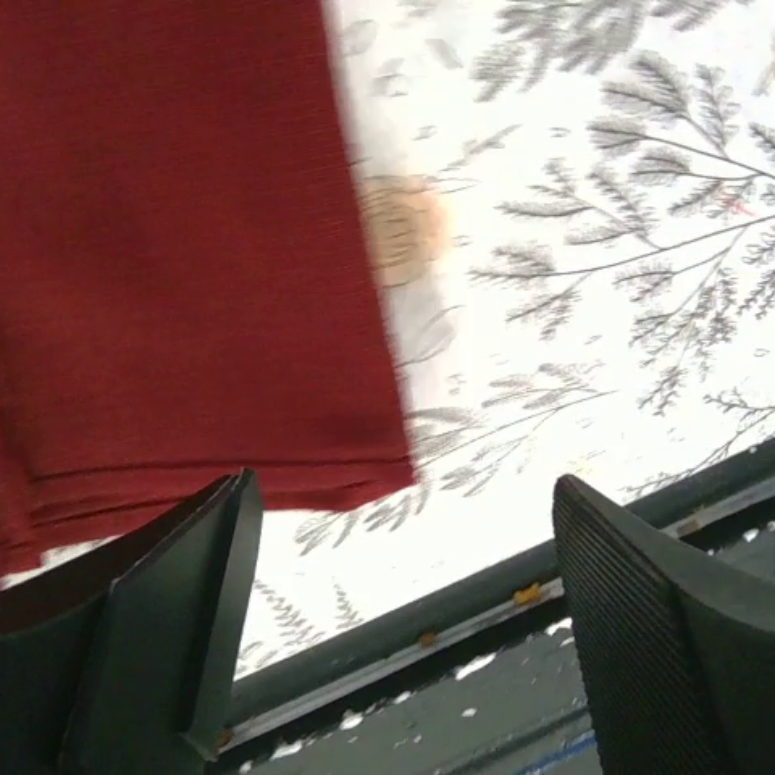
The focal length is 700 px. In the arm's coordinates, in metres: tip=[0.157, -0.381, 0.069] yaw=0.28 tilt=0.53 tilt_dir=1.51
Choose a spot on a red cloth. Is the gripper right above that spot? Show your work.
Red cloth: at (54, 323)
Where the gripper would land: (370, 401)
Offset right in the picture ≈ -0.079 m
Offset up in the picture ≈ 0.025 m
Picture right, in the arm's axes = (cos(yaw), sin(yaw)) = (cos(0.28), sin(0.28)) = (0.961, 0.276)
Picture up, in the arm's axes = (-sin(yaw), cos(yaw)) = (-0.276, 0.961)
Move = offset right * picture right + offset up * picture up = -0.079 * (0.961, 0.276) + 0.025 * (-0.276, 0.961) = (-0.083, 0.002) m
Goal = tip + move = (0.157, -0.381) + (-0.083, 0.002) = (0.074, -0.379) m
Distance to move = sqrt((-0.083)^2 + 0.002^2) = 0.083 m
Lined up (within 0.02 m)? 0.083 >= 0.02, so no
